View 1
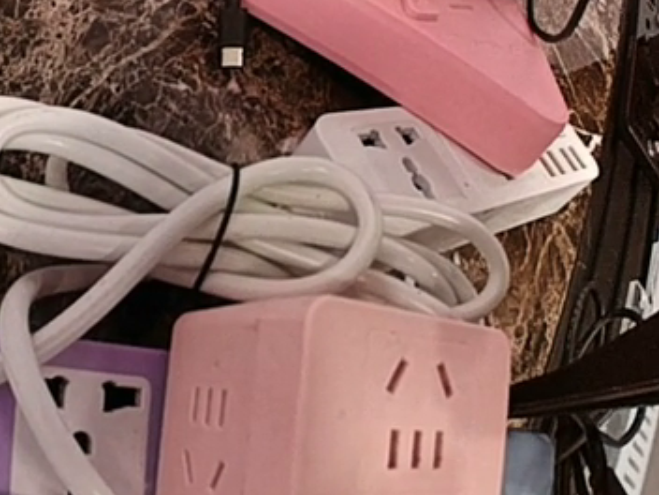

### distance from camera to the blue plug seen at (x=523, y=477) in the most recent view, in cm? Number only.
16.1

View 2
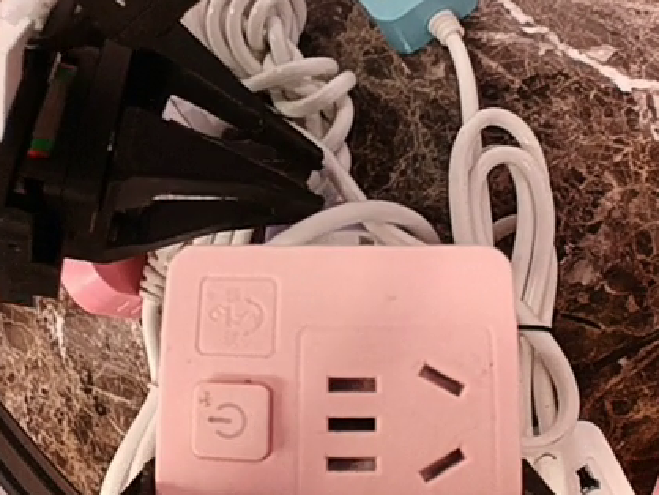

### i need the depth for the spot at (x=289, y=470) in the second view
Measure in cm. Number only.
7.7

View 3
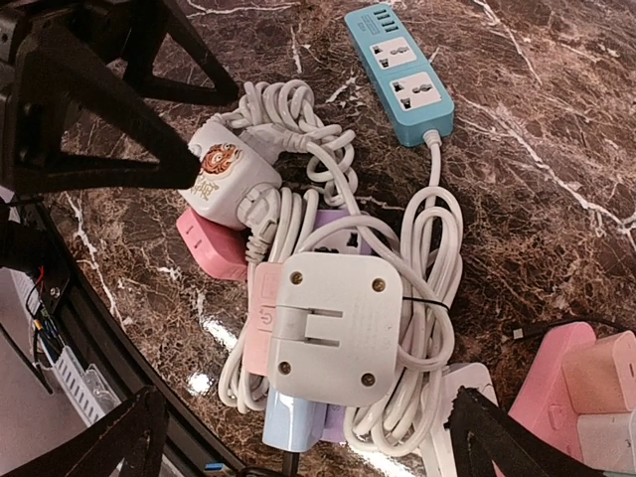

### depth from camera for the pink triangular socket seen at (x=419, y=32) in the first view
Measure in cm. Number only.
21.2

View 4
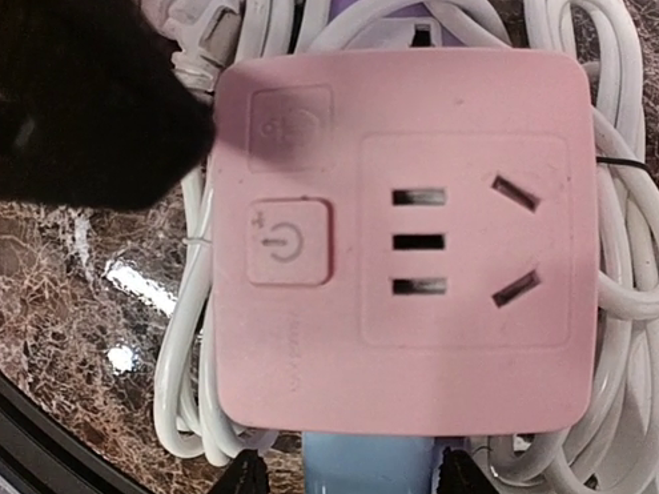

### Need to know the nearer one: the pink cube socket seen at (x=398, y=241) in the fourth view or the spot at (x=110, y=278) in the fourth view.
pink cube socket seen at (x=398, y=241) in the fourth view

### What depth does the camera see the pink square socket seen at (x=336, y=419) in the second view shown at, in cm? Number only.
8.0

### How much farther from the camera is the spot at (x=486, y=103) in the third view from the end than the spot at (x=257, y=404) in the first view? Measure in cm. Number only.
10.5

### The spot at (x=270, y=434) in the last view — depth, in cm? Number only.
13.6

